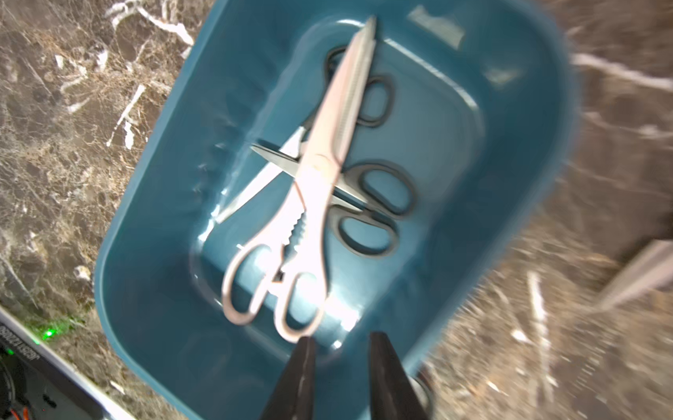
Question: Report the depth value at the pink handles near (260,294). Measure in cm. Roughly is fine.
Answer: Its depth is about 19 centimeters.

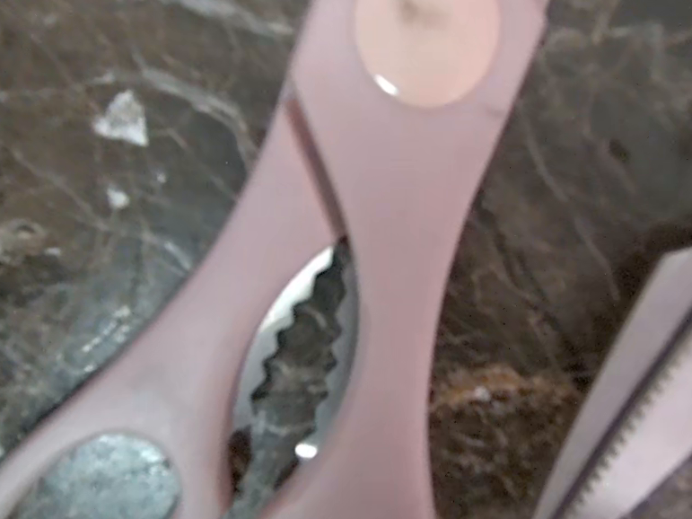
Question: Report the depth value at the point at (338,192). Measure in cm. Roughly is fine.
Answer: Its depth is about 7 centimeters.

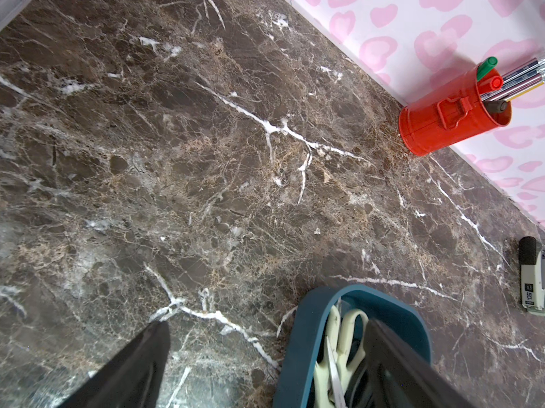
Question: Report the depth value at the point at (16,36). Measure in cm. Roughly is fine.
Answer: Its depth is about 20 centimeters.

